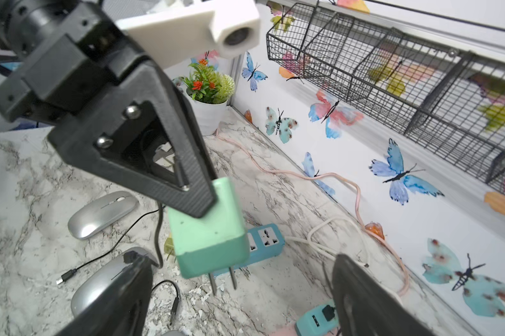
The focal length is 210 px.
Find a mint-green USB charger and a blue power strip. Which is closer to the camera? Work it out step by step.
Mint-green USB charger: at (211, 232), depth ≈ 11.3 cm
Blue power strip: at (263, 242), depth ≈ 40.7 cm
Comparison: 11.3 < 40.7
Closer to the camera: mint-green USB charger
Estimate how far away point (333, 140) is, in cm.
59.6
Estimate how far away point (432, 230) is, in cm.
45.5
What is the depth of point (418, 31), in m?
0.390
